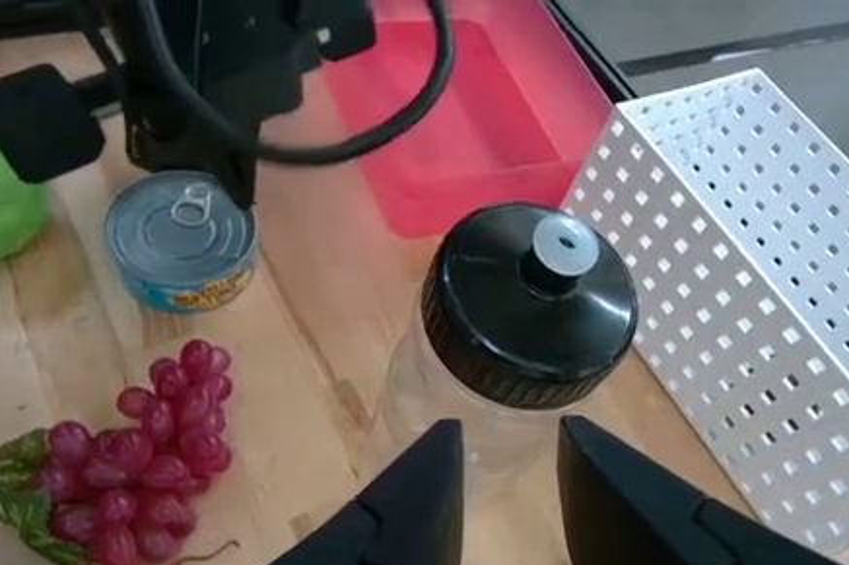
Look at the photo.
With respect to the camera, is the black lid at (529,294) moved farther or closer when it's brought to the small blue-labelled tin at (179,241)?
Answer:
farther
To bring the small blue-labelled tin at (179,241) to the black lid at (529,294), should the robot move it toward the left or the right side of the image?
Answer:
right
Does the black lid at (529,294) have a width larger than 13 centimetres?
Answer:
no
